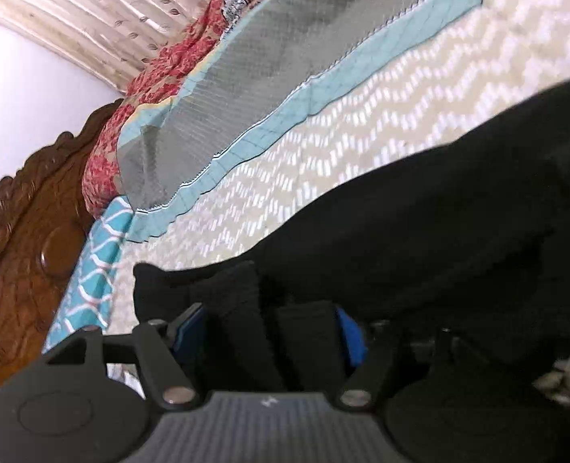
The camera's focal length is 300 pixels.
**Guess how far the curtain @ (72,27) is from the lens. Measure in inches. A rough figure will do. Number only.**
34

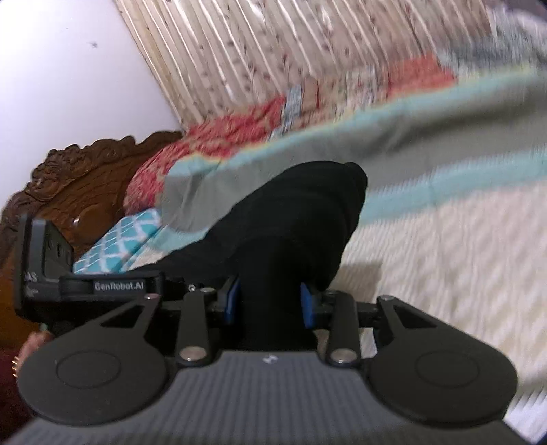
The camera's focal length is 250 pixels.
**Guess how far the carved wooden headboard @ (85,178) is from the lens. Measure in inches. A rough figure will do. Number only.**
34

